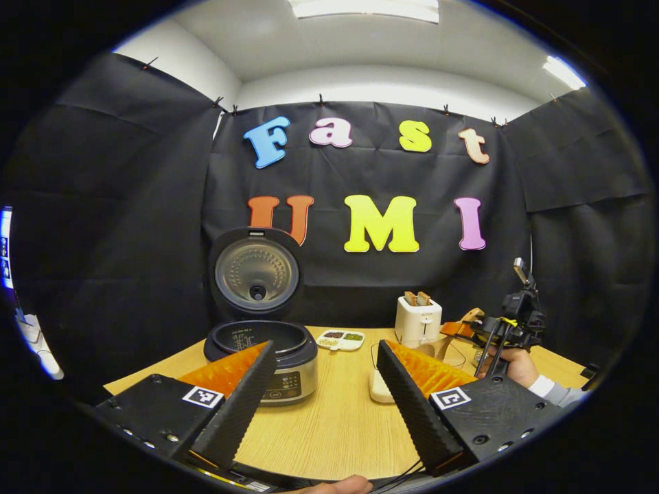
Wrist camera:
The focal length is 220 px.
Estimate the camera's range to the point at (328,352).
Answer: 60.7 cm
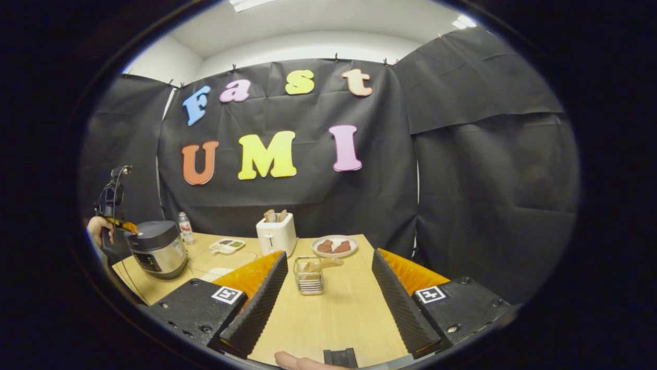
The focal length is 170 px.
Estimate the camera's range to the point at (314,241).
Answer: 74.1 cm
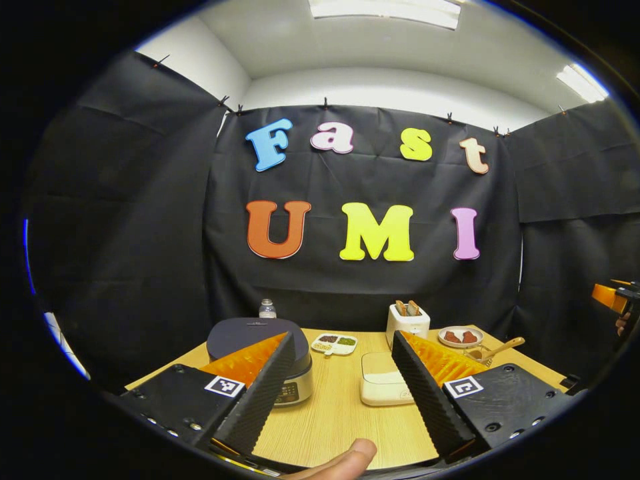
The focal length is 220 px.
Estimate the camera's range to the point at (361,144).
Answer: 98.0 cm
